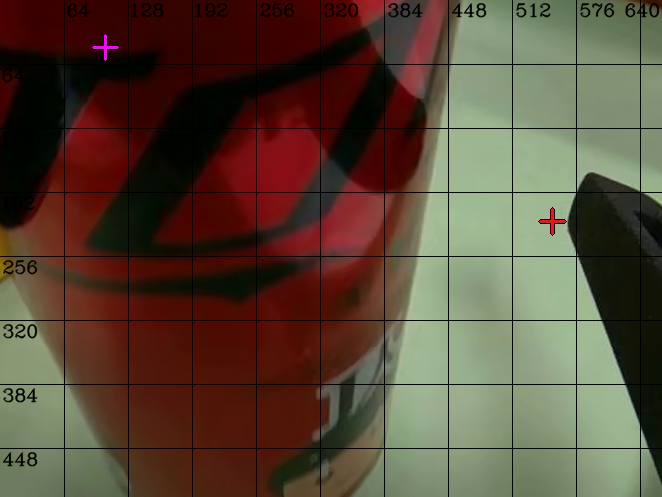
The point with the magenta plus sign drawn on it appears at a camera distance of 6.1 centimetres.
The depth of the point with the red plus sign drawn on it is 21.0 centimetres.
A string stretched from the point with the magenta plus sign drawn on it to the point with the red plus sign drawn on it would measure 16.4 centimetres.
